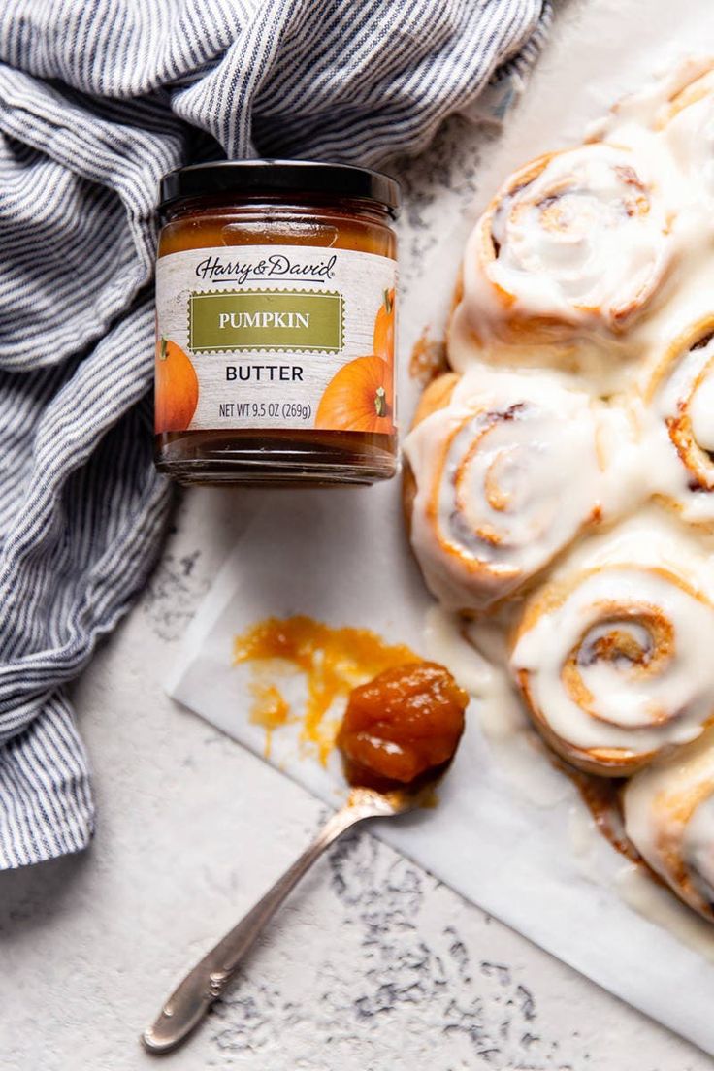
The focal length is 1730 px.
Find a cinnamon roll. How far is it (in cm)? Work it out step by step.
Location: (501, 480)
Opposite edges: (443, 601), (552, 377)
Size in pixels = sqrt((552 - 443)**2 + (601 - 377)**2) = 249 px
True size ~ 7.5 cm
Distance from the camera = focal length * true size / size in pixels = 1730 * 7.5 / 249 = 52.1 cm
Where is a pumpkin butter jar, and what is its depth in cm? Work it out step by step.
Location: (277, 323)
Opposite edges: (277, 163), (277, 481)
Size in pixels = 481 - 163 = 318 px
True size ~ 9.1 cm
Distance from the camera = focal length * true size / size in pixels = 1730 * 9.1 / 318 = 49.5 cm
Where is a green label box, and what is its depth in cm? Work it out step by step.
Location: (266, 320)
Opposite edges: (188, 320), (342, 321)
Size in pixels = sqrt((342 - 188)**2 + (321 - 320)**2) = 154 px
True size ~ 4.4 cm
Distance from the camera = focal length * true size / size in pixels = 1730 * 4.4 / 154 = 49.4 cm
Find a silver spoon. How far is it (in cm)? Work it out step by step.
Location: (261, 915)
Opposite edges: (144, 1046), (435, 778)
Size in pixels = sqrt((435 - 144)**2 + (1046 - 778)**2) = 396 px
True size ~ 12.6 cm
Distance from the camera = focal length * true size / size in pixels = 1730 * 12.6 / 396 = 55.0 cm
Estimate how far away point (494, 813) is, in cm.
55.1
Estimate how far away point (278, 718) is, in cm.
56.3
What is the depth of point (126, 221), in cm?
54.6
